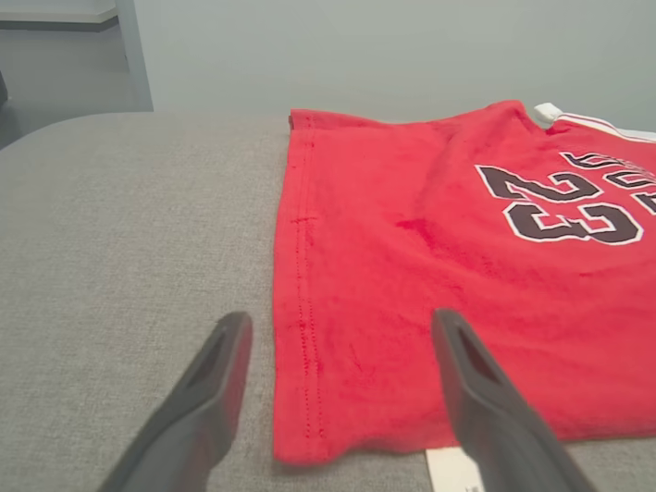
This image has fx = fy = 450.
Along the camera's viewing axis, point (281, 78) is 0.764 meters out.
The range from the camera to point (121, 420) is 0.174 meters.
Looking through the camera, point (467, 31) is about 0.696 meters away.
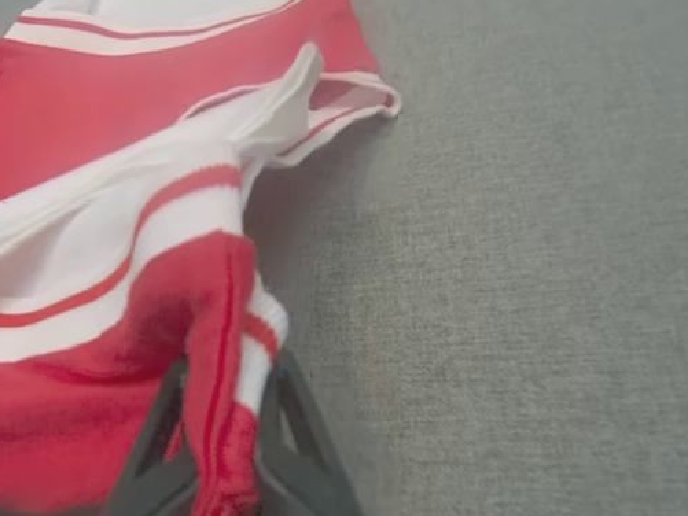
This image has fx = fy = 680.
Along the camera's viewing axis, point (600, 28) is 0.234 meters out.
The range from the camera to point (297, 280) is 0.183 meters.
Looking through the camera, point (479, 470) is about 0.141 meters away.
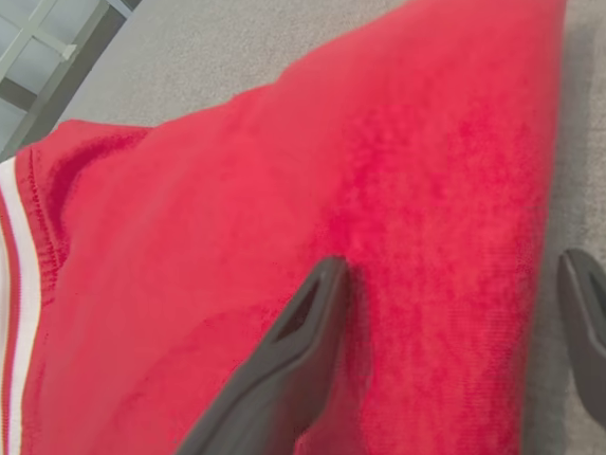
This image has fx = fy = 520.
Along the camera's viewing axis, point (581, 193) is 0.105 meters out.
The range from the camera to point (603, 375) is 0.071 meters.
Looking through the camera, point (314, 132) is about 0.141 meters away.
